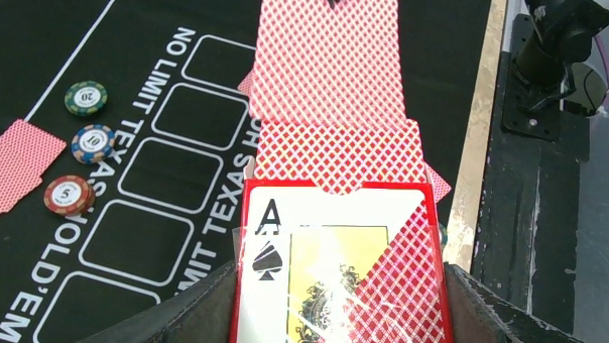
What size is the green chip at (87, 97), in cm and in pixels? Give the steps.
Physical size ~ 4.4 cm
Opposite edges: (65, 103), (107, 93)
Size in pixels = sqrt((107 - 65)**2 + (103 - 93)**2) = 43 px
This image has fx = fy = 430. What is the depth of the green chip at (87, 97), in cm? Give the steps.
Distance from the camera = focal length * physical size / size in pixels = 430 * 4.4 / 43 = 44.0 cm
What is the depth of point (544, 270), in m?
0.462
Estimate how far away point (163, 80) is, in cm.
50.8
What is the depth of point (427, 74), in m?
0.558
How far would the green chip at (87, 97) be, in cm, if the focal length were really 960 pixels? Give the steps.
Distance from the camera = focal length * physical size / size in pixels = 960 * 4.4 / 43 = 98.2 cm
